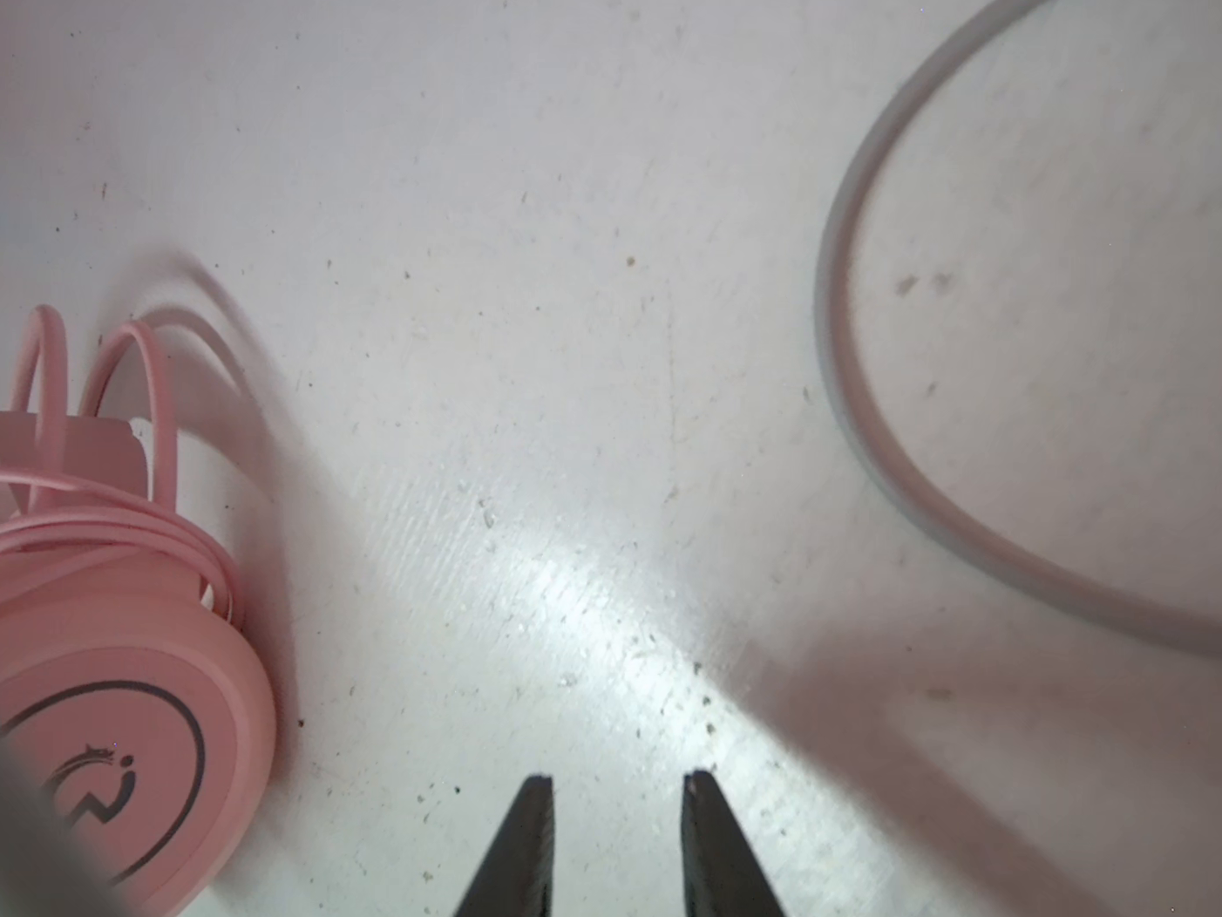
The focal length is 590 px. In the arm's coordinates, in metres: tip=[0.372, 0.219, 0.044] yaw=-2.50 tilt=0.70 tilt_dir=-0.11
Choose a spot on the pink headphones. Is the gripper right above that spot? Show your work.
Pink headphones: pixel (84, 675)
Spot straight below the gripper: (689, 731)
Gap right in the picture ≈ -0.152 m
Gap up in the picture ≈ -0.001 m
Picture right, in the arm's axes = (cos(yaw), sin(yaw)) = (cos(-2.50), sin(-2.50)) = (-0.801, -0.598)
Picture up, in the arm's axes = (-sin(yaw), cos(yaw)) = (0.598, -0.801)
Move = gap right × picture right + gap up × picture up = -0.152 × (-0.801, -0.598) + (-0.001) × (0.598, -0.801) = (0.121, 0.092) m
Target = tip + move = (0.372, 0.219) + (0.121, 0.092) = (0.493, 0.311) m
Length of the move = √(0.121² + 0.092²) = 0.152 m
Lined up (within 0.02 m)? 0.152 ≥ 0.02, so no
